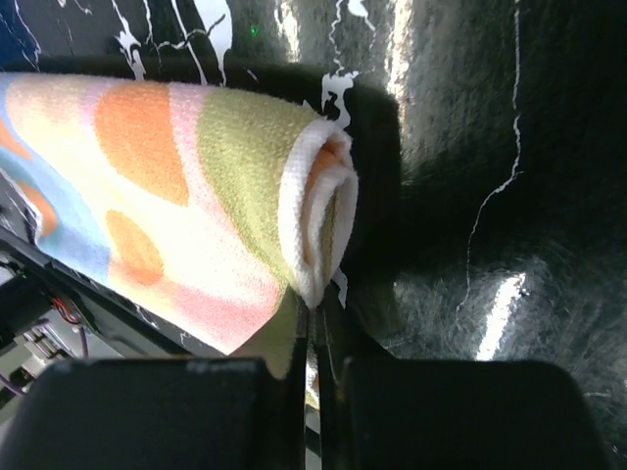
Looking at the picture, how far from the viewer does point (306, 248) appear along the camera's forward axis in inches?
4.21

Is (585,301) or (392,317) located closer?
(585,301)

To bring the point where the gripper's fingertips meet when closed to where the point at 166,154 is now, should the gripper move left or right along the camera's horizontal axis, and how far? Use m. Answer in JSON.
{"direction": "left", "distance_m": 0.044}

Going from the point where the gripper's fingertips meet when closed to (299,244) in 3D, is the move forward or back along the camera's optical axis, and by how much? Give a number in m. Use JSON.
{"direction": "back", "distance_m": 0.045}

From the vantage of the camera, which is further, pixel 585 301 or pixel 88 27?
pixel 88 27

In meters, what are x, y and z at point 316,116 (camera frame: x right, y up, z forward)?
(0.000, 0.031, 0.096)

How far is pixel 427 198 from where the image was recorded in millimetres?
103

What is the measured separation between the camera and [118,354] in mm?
531

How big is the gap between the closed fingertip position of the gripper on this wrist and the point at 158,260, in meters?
0.084

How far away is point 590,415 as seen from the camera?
3.2cm

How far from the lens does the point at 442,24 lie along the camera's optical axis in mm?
77

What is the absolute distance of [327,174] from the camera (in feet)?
0.310

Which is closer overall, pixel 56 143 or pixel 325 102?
pixel 325 102

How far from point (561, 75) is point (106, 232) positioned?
0.689 ft

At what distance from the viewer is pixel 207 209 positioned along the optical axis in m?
0.126

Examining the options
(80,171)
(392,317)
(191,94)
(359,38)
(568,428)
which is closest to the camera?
(568,428)

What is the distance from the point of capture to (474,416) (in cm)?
3.1

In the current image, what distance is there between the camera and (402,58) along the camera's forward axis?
0.085 m

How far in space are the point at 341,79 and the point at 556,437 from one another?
88 millimetres

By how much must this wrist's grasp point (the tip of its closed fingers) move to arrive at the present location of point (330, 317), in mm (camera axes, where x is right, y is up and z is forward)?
(5, -2, -46)

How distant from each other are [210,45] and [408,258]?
88 mm

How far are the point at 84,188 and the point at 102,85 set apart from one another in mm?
71

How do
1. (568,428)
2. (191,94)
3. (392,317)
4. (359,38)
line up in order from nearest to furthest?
(568,428) → (359,38) → (191,94) → (392,317)

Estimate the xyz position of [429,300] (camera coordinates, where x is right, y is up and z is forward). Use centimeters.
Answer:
(3.7, -2.0, 12.6)

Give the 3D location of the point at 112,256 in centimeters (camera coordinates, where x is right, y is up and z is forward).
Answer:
(-11.6, -1.0, 21.6)

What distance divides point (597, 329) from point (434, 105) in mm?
71

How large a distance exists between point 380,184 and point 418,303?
0.045 metres
